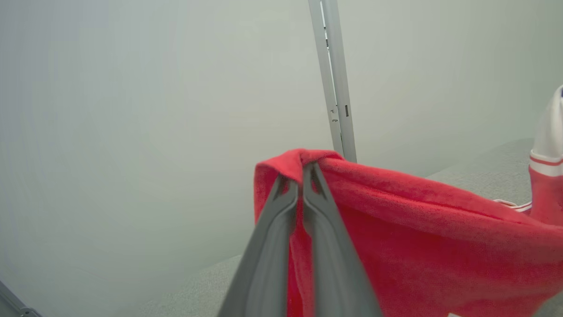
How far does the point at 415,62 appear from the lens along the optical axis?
68.2 cm

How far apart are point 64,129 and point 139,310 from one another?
428 millimetres

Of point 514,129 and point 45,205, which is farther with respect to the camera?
point 514,129

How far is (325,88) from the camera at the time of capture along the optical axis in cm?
63.6

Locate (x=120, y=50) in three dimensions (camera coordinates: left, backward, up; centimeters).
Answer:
(35.1, -49.2, 23.6)

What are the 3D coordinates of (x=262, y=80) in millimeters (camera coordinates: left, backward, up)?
(48, -587, 201)

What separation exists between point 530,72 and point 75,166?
154.0cm

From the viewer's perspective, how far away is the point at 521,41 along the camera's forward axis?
75.9 cm

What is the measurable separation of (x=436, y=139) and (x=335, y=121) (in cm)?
42.1

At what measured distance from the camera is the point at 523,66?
0.798m

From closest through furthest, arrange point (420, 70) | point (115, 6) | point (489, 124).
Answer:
1. point (115, 6)
2. point (420, 70)
3. point (489, 124)

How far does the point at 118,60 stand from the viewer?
19.56 inches

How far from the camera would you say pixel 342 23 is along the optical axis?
1.945 feet

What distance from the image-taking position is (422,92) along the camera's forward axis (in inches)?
28.50

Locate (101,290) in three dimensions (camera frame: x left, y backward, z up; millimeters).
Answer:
(519, -659, -383)

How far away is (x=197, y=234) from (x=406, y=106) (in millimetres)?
761

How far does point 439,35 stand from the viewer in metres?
0.672

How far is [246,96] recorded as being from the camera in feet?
1.934

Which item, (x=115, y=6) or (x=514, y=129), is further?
(x=514, y=129)

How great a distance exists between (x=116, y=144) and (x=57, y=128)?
0.395ft

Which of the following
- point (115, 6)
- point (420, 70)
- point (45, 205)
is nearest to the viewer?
point (115, 6)

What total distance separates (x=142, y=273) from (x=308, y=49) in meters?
0.787

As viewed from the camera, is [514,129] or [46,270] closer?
[46,270]
